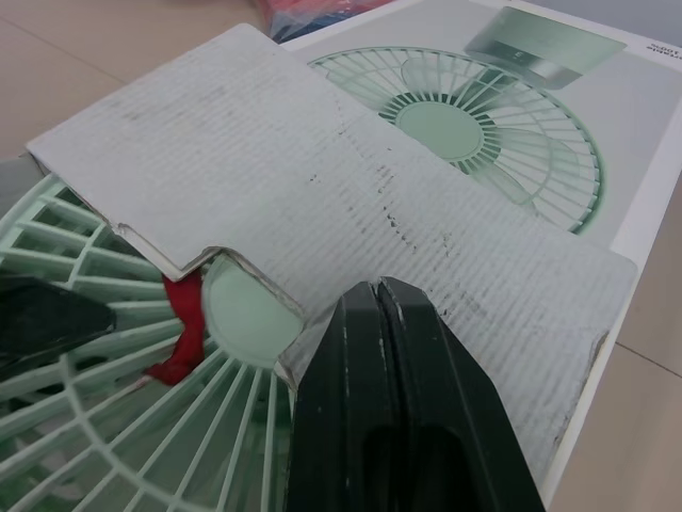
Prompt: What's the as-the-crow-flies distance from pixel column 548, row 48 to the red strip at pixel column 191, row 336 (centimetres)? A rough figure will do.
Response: around 19 centimetres

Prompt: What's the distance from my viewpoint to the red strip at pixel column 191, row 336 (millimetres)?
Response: around 99 millimetres

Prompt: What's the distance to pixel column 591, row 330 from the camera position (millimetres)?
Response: around 101 millimetres

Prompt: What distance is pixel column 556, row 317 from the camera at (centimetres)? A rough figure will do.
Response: around 10 centimetres

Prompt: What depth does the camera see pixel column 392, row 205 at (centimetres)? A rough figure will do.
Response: around 12 centimetres

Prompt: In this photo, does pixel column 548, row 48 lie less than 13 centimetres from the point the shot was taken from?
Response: no

